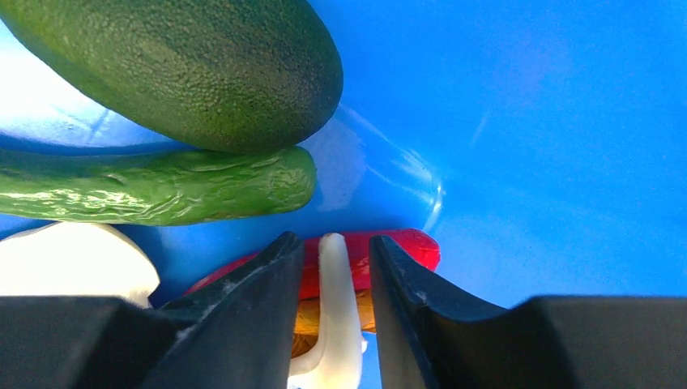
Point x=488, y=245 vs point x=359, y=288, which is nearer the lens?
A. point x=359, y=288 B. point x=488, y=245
A
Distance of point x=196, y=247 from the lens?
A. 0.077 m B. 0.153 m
B
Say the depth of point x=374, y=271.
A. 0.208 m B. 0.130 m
B
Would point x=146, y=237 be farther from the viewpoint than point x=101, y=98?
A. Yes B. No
A
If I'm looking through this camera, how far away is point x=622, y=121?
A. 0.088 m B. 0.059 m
A
